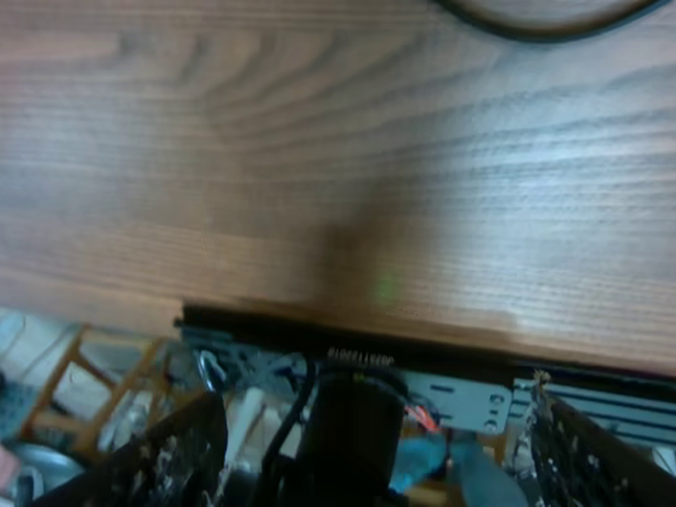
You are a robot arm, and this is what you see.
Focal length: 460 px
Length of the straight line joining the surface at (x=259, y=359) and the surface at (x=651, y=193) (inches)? 10.7 inches.
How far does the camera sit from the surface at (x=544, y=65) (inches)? 6.3 inches.
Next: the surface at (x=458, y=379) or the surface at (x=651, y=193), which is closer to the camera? The surface at (x=651, y=193).
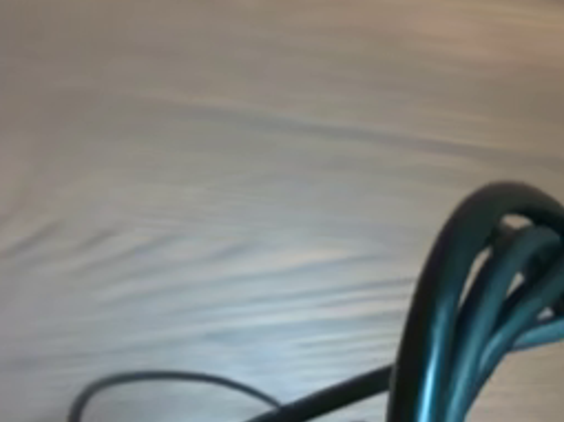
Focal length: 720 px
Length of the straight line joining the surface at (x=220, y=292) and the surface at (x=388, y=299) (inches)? 4.3 inches.
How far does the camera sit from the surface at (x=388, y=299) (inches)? 18.5 inches.
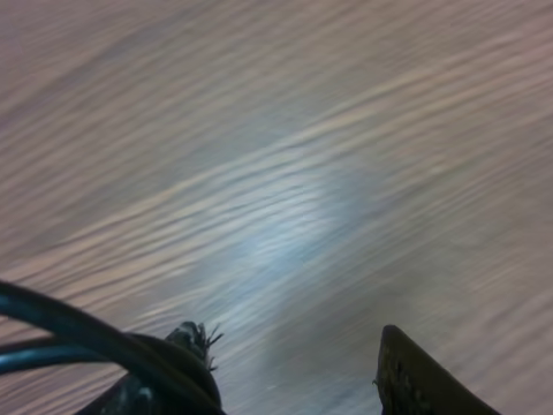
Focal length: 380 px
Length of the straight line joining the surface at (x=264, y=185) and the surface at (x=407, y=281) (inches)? 4.4 inches.
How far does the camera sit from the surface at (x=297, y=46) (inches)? 10.5 inches.
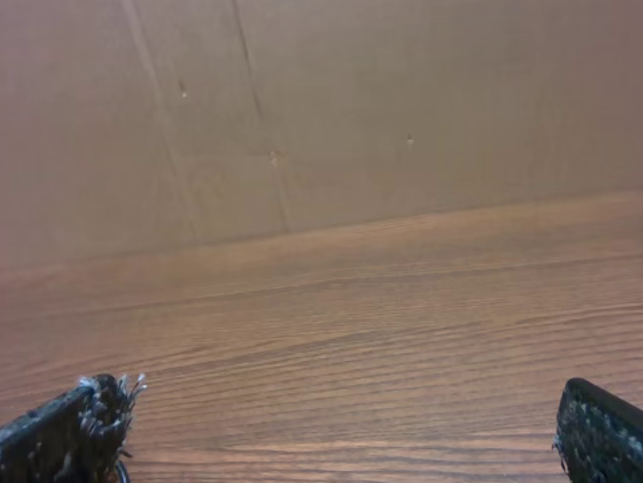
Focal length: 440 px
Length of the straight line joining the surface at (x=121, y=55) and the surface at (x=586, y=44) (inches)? 23.3 inches.
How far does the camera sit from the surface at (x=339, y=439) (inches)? 12.1 inches.
